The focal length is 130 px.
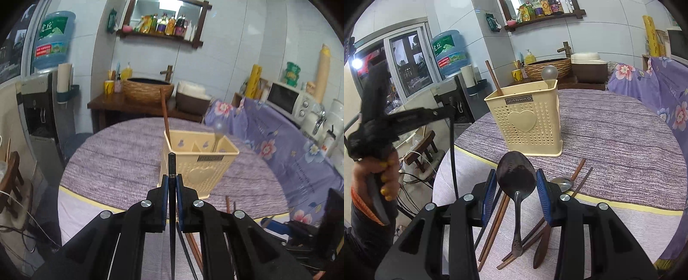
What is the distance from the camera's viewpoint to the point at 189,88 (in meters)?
0.744

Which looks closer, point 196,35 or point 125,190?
point 125,190

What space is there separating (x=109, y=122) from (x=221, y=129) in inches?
34.25

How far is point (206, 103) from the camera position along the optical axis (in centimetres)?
80.6

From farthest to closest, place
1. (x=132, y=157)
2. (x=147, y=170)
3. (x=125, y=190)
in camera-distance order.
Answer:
(x=132, y=157) > (x=147, y=170) > (x=125, y=190)

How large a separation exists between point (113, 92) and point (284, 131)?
4.402 ft

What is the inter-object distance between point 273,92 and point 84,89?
148.4 centimetres

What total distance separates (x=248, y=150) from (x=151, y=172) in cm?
48.1

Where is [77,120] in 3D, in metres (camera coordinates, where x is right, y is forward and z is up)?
(-0.743, 0.824, 0.186)

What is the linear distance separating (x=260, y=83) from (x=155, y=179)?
1305 mm

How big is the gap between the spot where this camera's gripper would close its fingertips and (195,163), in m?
0.101

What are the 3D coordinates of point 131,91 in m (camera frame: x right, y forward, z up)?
(-0.269, 0.785, 0.344)

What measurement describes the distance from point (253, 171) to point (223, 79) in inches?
42.32

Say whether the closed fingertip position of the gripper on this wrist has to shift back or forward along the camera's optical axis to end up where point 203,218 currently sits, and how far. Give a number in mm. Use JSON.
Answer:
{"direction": "back", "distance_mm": 66}

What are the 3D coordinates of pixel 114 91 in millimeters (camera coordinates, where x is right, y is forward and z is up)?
(-501, 986, 454)

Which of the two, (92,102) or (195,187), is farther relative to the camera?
(92,102)

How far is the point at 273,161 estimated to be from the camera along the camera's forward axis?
2.198 ft

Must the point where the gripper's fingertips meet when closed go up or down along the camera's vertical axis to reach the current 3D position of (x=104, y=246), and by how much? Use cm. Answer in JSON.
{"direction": "down", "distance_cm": 1.7}

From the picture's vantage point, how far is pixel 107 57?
32.76 inches

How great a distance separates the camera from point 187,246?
0.674 feet

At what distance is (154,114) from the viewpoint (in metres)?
0.813

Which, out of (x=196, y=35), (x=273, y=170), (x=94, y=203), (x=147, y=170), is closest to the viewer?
(x=94, y=203)

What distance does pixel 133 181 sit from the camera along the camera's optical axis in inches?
12.69

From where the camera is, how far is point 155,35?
80.6 centimetres

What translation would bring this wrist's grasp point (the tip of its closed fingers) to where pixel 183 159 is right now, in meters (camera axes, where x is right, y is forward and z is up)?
(0.018, 0.081, 0.011)

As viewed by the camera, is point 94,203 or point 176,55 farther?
point 176,55

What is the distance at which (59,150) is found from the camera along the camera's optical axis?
2.146ft
